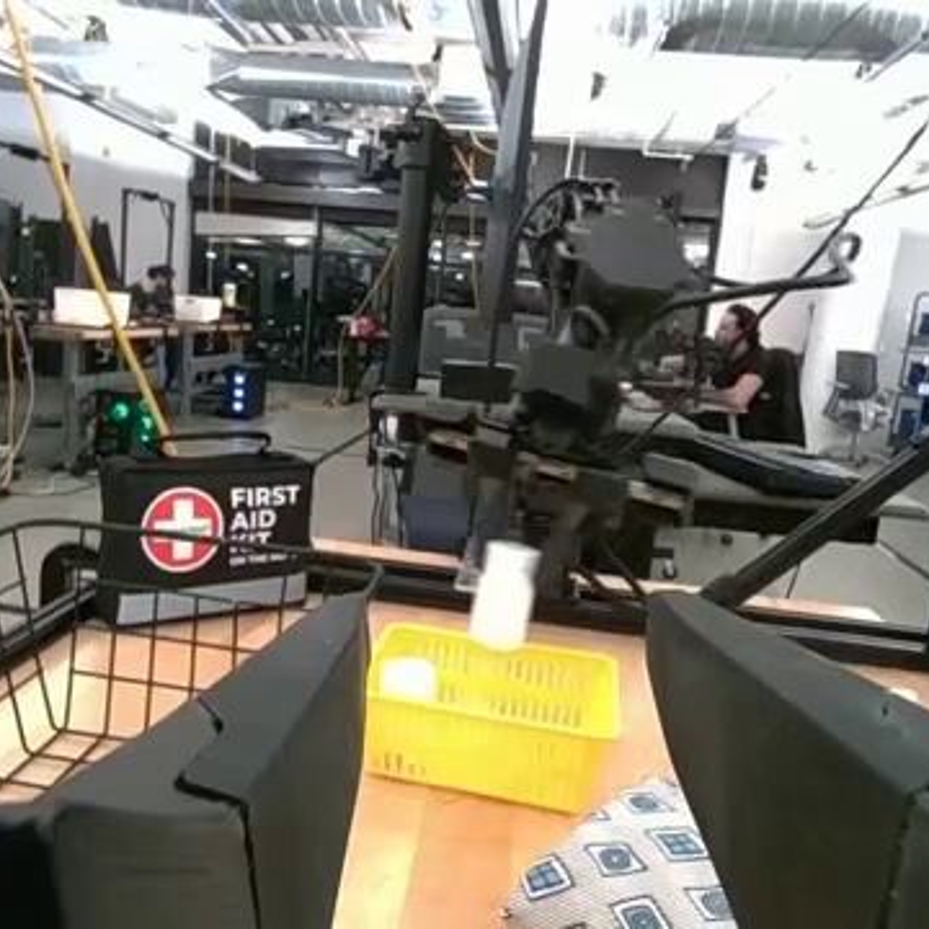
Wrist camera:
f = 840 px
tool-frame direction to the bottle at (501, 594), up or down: down
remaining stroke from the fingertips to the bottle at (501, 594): 34 centimetres
